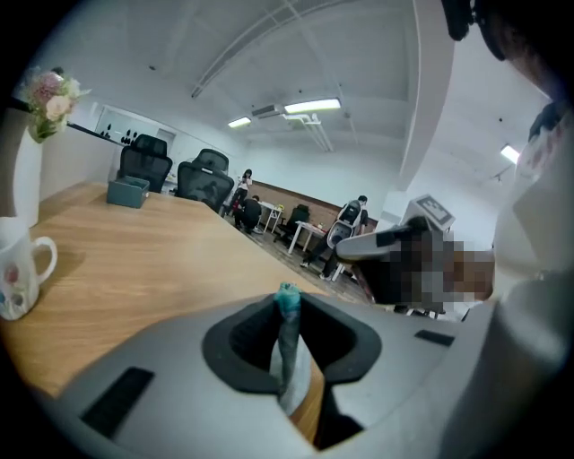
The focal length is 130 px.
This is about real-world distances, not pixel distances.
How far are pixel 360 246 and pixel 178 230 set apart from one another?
49.2 cm

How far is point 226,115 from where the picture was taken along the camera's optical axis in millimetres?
3838

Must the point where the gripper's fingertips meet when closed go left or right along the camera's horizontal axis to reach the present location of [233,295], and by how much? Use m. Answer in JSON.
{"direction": "left", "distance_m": 0.114}

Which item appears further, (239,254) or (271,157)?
(271,157)

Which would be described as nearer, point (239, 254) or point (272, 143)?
point (239, 254)

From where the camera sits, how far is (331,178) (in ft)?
10.790

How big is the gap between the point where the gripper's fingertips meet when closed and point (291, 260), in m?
2.551

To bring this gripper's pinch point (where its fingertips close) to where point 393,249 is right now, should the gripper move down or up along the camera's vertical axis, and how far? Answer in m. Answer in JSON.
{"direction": "up", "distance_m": 0.027}

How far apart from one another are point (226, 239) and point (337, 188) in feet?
10.712

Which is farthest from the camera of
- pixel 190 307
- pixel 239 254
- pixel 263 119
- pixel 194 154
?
pixel 194 154

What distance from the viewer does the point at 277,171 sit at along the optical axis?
419.5cm

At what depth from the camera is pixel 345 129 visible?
271.1 centimetres

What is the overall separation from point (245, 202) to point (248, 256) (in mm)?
2825

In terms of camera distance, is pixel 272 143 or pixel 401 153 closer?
pixel 401 153

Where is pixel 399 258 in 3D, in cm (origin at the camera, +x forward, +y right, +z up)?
(13.4, 13.5, -3.8)

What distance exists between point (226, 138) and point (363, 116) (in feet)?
15.246

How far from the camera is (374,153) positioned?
270.8 cm

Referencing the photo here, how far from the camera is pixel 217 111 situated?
367.1cm

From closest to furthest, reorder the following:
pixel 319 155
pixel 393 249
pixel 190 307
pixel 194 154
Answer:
pixel 393 249
pixel 190 307
pixel 319 155
pixel 194 154

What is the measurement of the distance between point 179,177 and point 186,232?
36.56 inches

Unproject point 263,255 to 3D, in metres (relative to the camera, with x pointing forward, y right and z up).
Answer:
(0.481, -0.089, -0.101)

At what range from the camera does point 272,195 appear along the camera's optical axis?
4.334 m

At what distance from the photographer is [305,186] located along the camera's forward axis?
12.071 ft

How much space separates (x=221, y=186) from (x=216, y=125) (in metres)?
4.810

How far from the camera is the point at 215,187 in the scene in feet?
3.658

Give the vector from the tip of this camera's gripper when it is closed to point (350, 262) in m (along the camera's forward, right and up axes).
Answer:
(0.050, 0.071, 0.009)

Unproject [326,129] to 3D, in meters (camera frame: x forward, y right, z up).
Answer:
(2.984, 1.011, 2.536)
